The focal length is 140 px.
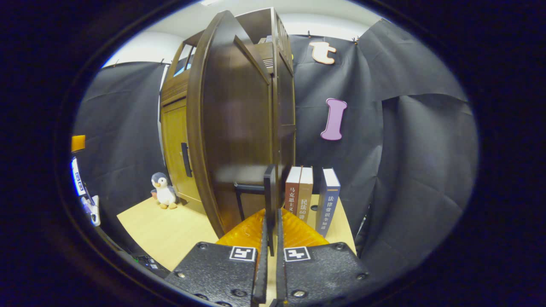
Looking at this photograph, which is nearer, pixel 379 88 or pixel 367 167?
pixel 379 88

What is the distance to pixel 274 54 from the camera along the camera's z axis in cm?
27.4

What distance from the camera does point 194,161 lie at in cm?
9.0

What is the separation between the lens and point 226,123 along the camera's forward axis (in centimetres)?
12.1

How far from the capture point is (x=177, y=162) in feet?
1.59

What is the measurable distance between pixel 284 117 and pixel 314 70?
620mm

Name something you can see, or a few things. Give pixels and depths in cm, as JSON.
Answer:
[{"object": "standing books", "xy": [306, 196], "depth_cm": 39.2}]

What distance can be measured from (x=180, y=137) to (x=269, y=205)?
506 millimetres

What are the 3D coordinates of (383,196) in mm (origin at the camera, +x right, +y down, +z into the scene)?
(683, 284, 614)

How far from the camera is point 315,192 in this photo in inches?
36.02

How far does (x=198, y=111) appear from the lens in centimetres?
8.1

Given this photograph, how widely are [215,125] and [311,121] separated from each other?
0.78 m

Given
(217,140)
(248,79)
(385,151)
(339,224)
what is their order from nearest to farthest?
(217,140)
(248,79)
(339,224)
(385,151)

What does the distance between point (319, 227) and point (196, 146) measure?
47.9 centimetres

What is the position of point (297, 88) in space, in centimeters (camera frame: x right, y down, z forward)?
(14.6, -49.4, 75.5)

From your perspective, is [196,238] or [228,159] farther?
[196,238]

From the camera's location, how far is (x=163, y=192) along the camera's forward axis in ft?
1.80

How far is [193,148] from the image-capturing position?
0.09 m
